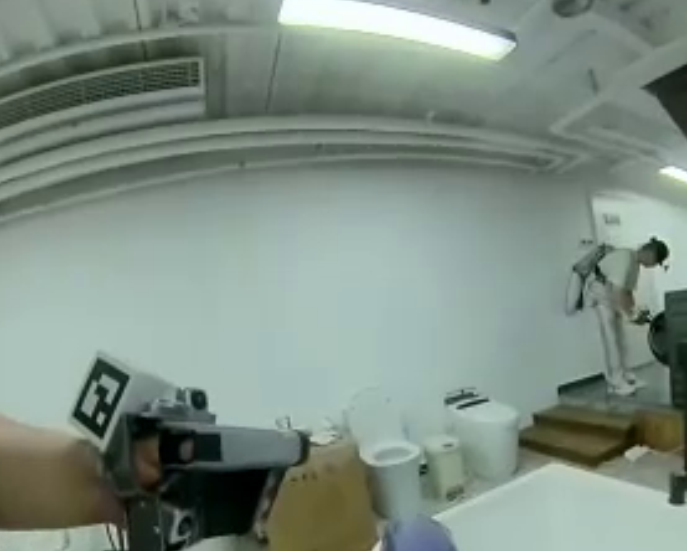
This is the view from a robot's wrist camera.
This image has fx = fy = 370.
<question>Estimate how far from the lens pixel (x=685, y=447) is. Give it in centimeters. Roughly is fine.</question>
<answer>132</answer>
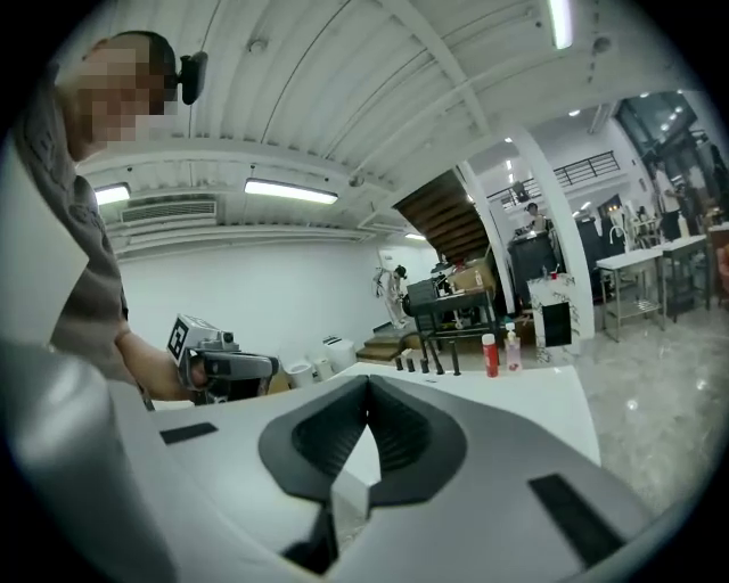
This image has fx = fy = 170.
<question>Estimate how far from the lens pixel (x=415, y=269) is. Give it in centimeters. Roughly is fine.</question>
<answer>553</answer>
